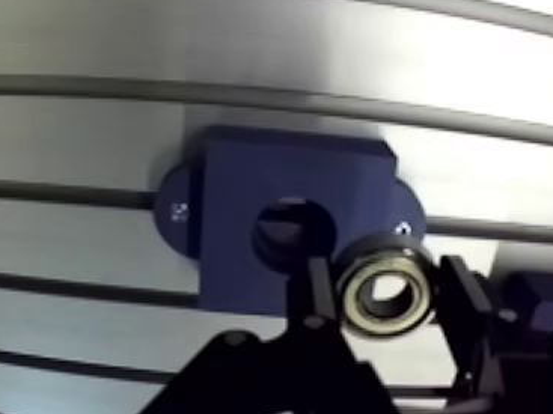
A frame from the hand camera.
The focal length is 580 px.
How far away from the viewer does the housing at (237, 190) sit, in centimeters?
22.6 cm
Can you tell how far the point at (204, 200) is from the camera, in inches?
9.0 in
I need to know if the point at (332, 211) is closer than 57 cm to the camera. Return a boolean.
true
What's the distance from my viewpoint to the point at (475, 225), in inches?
10.4 in
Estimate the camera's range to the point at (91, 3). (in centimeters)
21.9 cm
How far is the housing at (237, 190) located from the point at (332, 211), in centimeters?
3.8 cm
